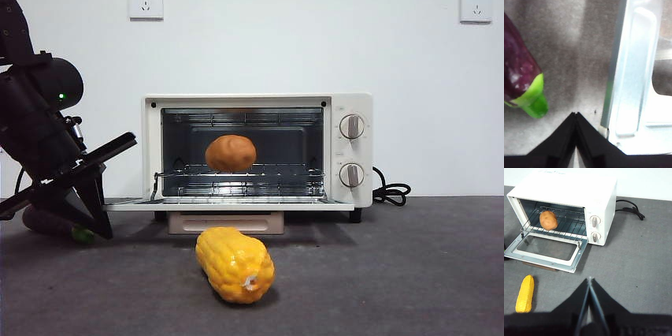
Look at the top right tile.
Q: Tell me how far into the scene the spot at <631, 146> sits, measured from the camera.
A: 0.108 metres.
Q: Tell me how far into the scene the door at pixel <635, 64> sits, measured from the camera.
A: 0.102 metres.
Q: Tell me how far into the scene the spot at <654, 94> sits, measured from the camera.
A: 0.118 metres.
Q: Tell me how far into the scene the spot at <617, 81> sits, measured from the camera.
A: 0.097 metres.
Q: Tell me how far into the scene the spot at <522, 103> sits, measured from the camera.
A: 0.097 metres.
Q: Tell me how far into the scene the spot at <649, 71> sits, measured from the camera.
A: 0.110 metres.
